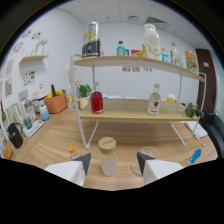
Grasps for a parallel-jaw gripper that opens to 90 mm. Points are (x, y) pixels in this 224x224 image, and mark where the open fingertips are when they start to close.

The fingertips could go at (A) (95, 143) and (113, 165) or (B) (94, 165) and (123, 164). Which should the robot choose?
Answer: A

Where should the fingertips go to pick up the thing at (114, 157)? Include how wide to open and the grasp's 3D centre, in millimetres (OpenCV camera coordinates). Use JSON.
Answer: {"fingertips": [[95, 153], [120, 151]], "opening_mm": 61, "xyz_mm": [-10, 95, 192]}

